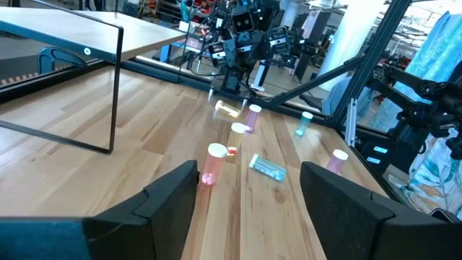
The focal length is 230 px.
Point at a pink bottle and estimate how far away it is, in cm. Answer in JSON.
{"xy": [217, 149], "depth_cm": 32.8}
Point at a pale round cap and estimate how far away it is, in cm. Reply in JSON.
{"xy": [255, 108], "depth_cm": 53.2}
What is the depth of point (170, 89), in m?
0.638
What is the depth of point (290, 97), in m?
0.720
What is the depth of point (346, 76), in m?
0.746
